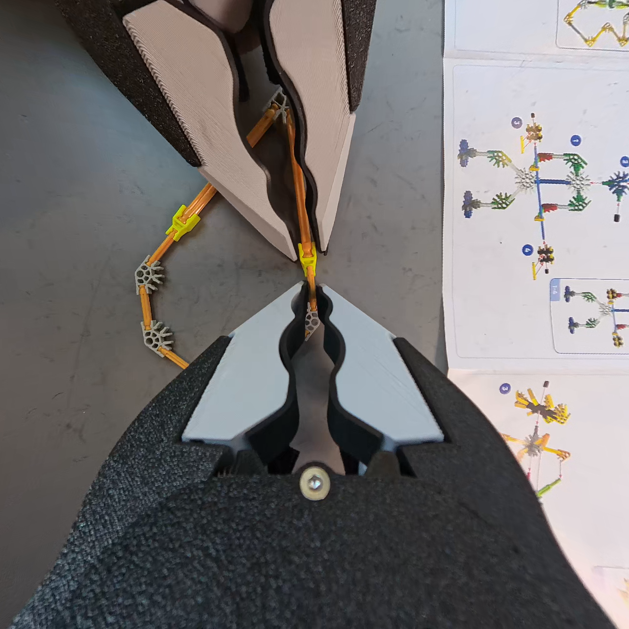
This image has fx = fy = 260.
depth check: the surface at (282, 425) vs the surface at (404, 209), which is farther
The surface at (404, 209).
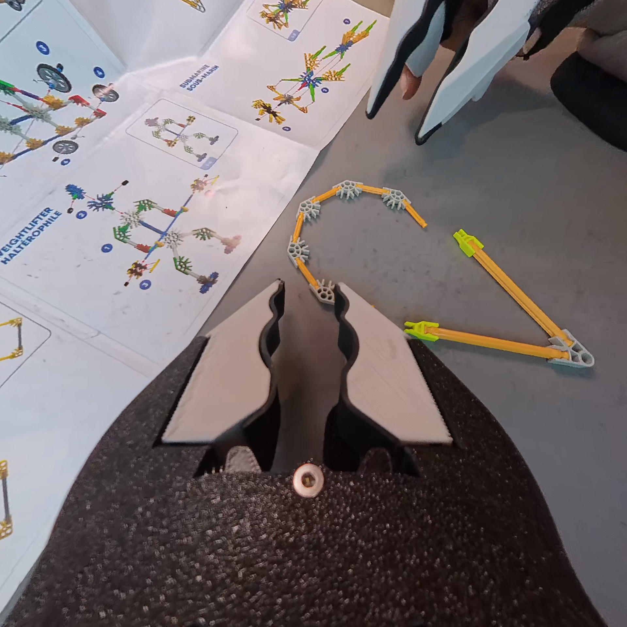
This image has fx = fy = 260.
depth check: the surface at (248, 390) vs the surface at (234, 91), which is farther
The surface at (234, 91).
